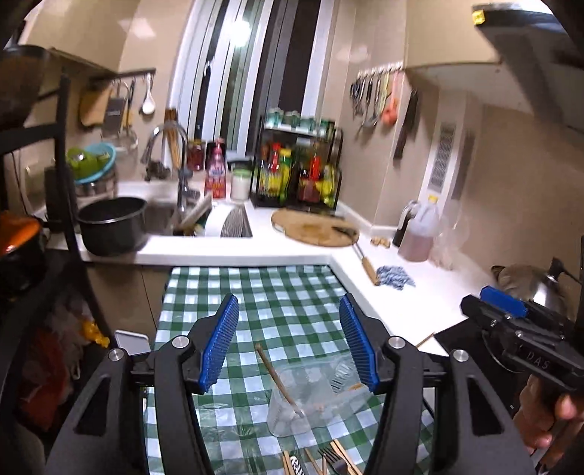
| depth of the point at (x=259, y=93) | 1028 mm. |
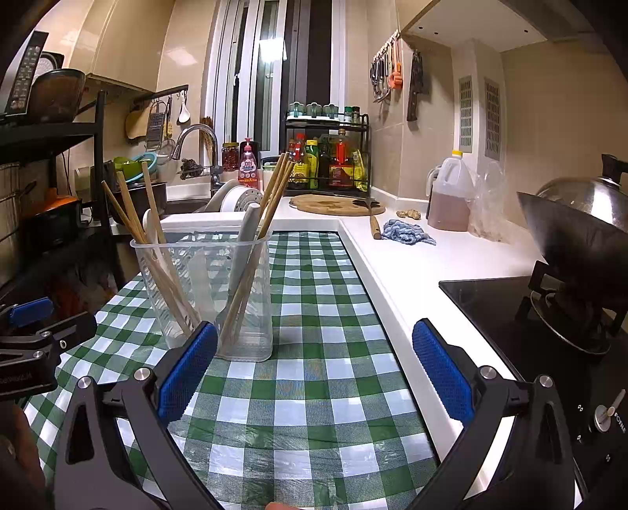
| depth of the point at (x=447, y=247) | 509 mm. |
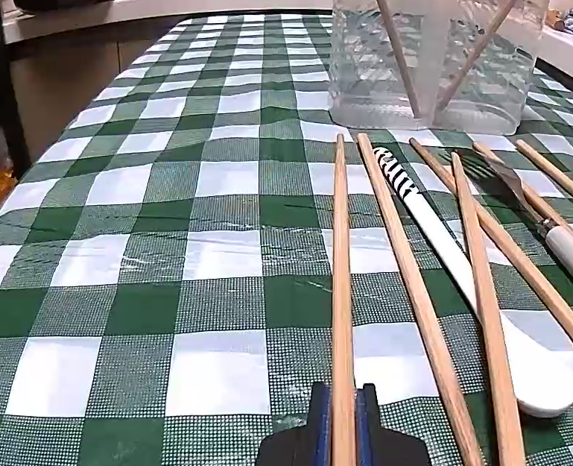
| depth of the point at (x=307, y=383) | 133 mm. |
